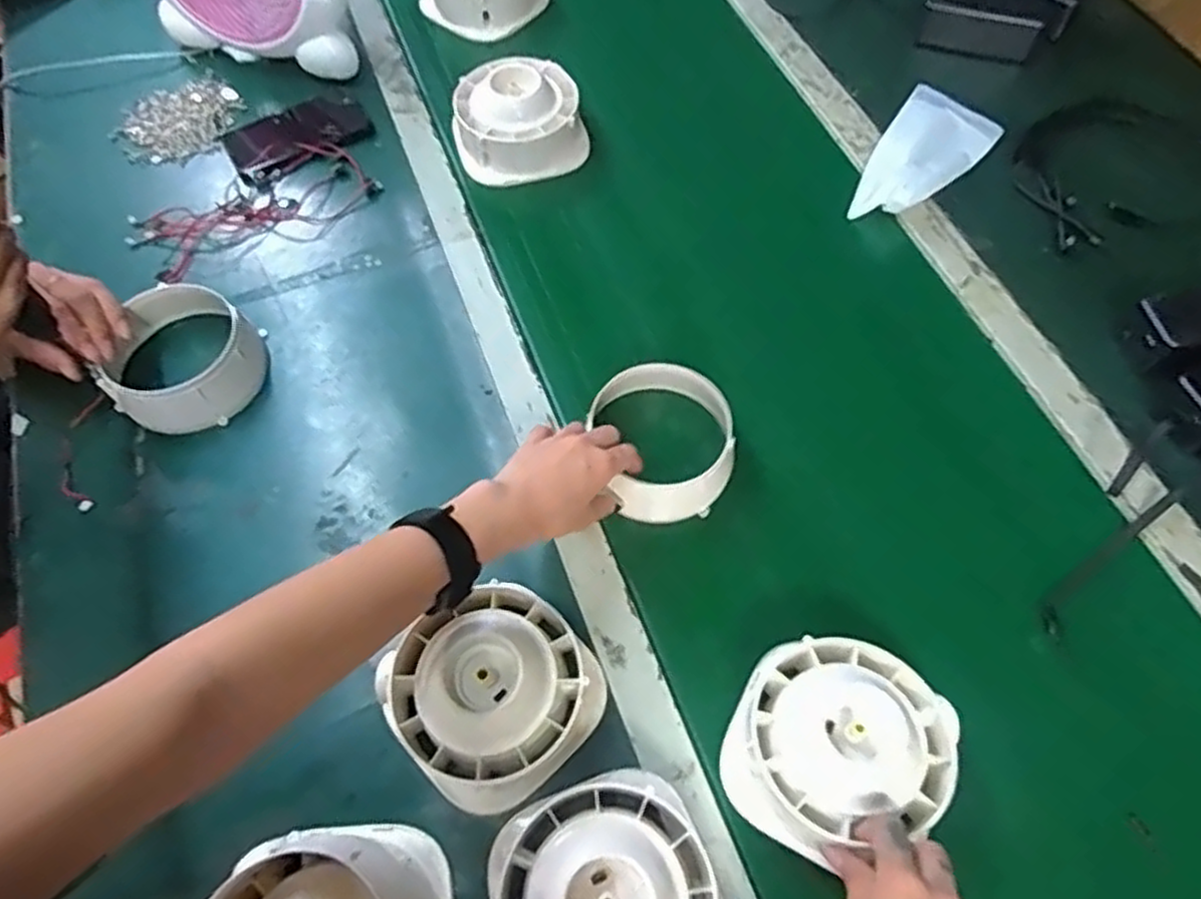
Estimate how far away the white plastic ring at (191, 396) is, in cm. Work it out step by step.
Edges: (90, 366), (268, 366)
True span ≈ 15.2 cm
Apparent span = 268 - 90 = 178 px
Focal length ≈ 760 px
Depth = focal length · true span / apparent span = 760 · 15.2 / 178 = 64.9 cm
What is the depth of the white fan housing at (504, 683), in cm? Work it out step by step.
Edges: (416, 620), (546, 782)
True span ≈ 14.1 cm
Apparent span = √((546 - 416)² + (782 - 620)²) = 208 px
Depth = focal length · true span / apparent span = 760 · 14.1 / 208 = 51.5 cm
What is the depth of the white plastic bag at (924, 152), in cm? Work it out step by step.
Edges: (937, 90), (848, 220)
True span ≈ 16.2 cm
Apparent span = √((937 - 848)² + (220 - 90)²) = 158 px
Depth = focal length · true span / apparent span = 760 · 16.2 / 158 = 77.9 cm
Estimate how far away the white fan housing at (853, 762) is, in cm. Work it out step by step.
Edges: (719, 753), (959, 754)
True span ≈ 16.0 cm
Apparent span = √((959 - 719)² + (754 - 753)²) = 240 px
Depth = focal length · true span / apparent span = 760 · 16.0 / 240 = 50.7 cm
